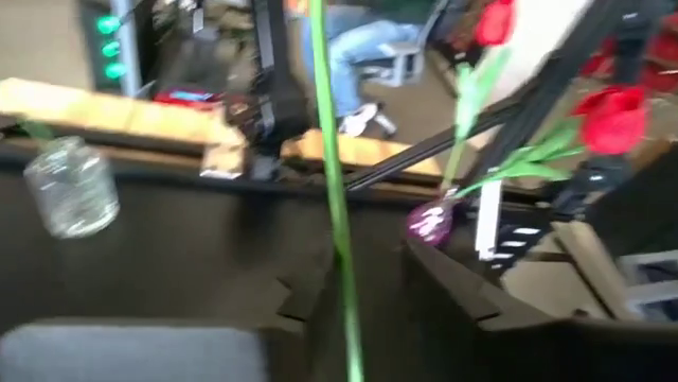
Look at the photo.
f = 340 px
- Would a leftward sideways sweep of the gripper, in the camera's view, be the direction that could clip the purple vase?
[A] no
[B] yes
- A
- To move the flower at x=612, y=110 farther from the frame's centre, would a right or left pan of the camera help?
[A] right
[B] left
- B
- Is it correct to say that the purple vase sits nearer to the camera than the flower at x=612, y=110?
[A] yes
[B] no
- B
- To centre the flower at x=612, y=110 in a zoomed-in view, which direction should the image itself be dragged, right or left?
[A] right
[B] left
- B
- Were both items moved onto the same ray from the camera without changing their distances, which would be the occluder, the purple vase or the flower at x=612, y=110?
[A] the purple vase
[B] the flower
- B
